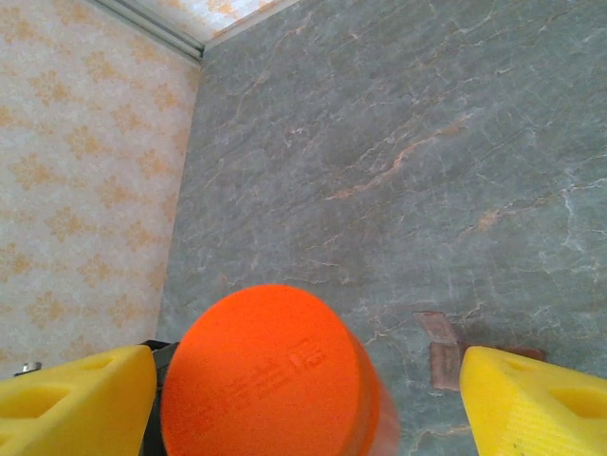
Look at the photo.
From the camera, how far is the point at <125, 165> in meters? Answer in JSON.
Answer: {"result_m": 0.69}
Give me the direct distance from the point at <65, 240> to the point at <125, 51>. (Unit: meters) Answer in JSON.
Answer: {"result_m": 0.37}
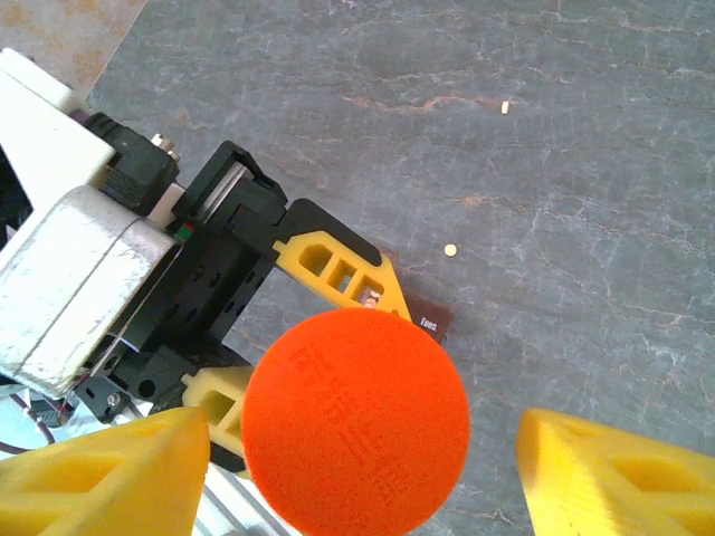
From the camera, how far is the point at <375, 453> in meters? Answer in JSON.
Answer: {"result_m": 0.09}
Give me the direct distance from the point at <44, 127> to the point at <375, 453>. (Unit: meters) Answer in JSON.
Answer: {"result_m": 0.10}
